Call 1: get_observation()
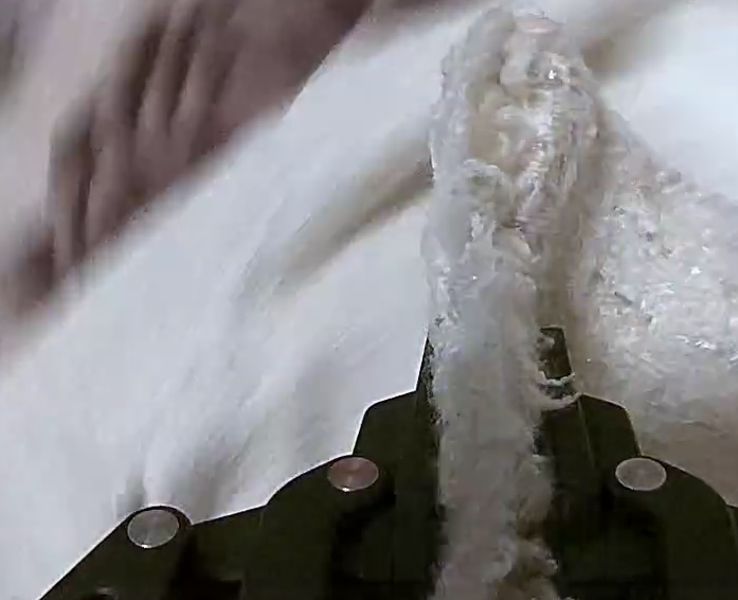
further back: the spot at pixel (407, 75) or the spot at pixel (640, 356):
spot at pixel (407, 75)
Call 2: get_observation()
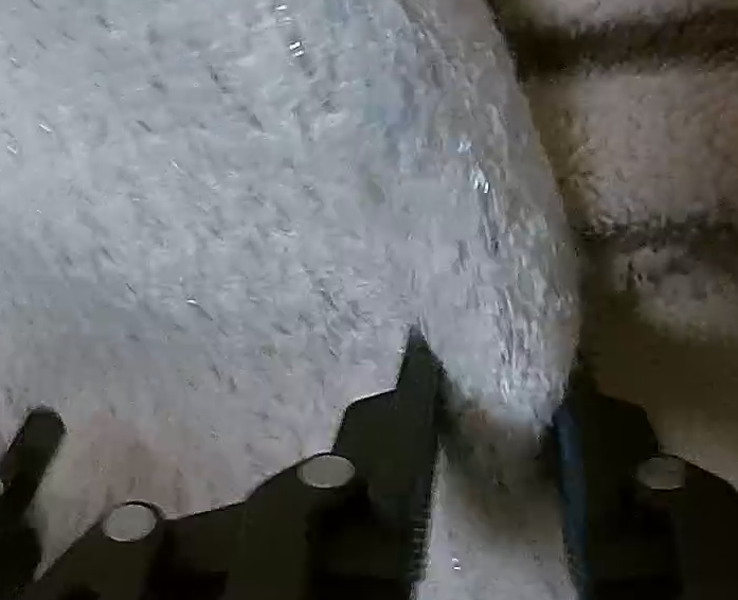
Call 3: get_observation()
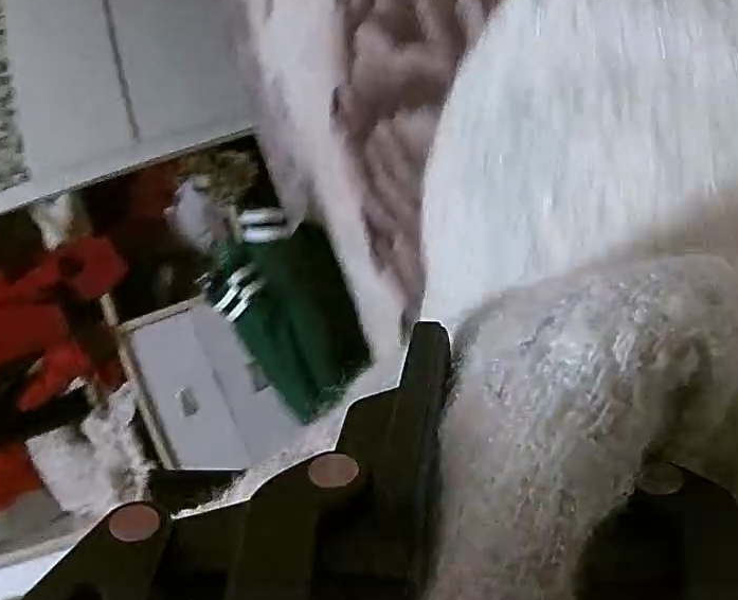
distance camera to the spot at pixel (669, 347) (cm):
8.3
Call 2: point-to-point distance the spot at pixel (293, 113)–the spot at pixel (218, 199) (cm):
2.6
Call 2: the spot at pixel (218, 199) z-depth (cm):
11.3
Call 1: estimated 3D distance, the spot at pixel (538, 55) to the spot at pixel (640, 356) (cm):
6.1
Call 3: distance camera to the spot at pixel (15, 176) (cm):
125.9
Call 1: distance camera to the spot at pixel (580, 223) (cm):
11.6
